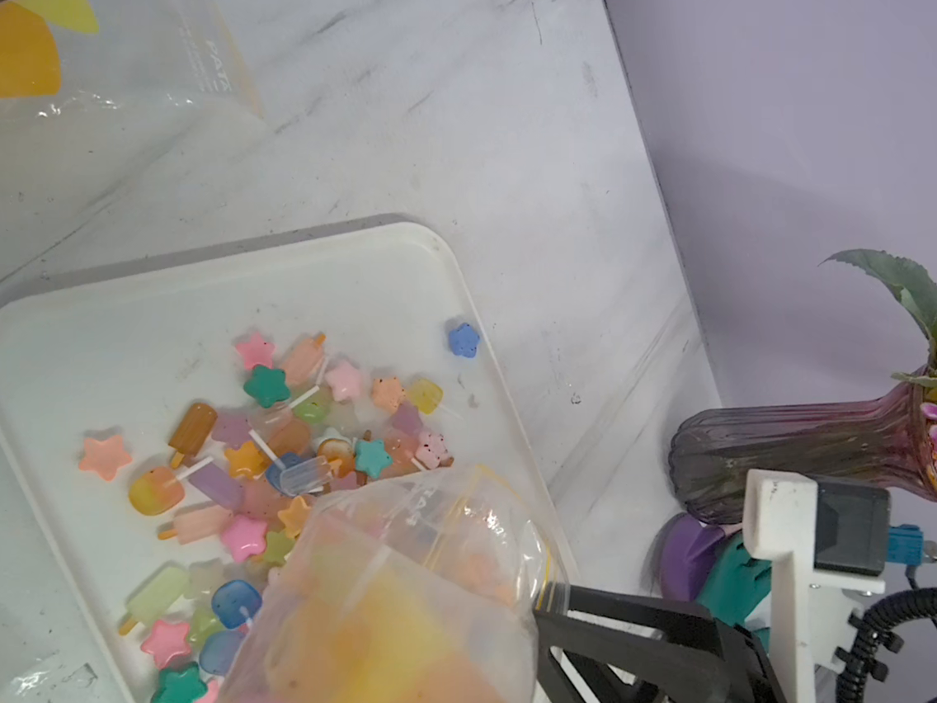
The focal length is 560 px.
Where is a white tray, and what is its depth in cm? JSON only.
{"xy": [99, 356], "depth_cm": 28.1}
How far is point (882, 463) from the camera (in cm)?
39.0
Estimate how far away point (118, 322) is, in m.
0.288
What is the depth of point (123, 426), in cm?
28.3
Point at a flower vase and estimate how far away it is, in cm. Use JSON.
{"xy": [869, 443], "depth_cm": 39.6}
